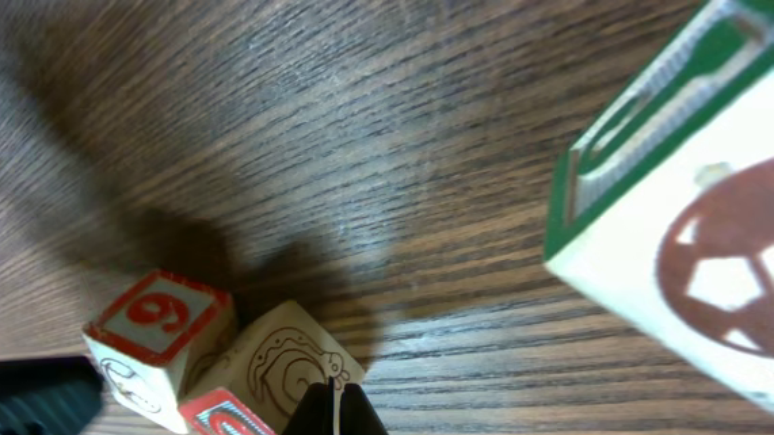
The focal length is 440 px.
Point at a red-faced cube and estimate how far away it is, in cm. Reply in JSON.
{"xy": [160, 334], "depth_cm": 11.3}
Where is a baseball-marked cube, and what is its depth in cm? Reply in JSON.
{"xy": [283, 357], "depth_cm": 10.5}
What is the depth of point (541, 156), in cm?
6.8
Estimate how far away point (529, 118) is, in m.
0.066
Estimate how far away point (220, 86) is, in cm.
8.7
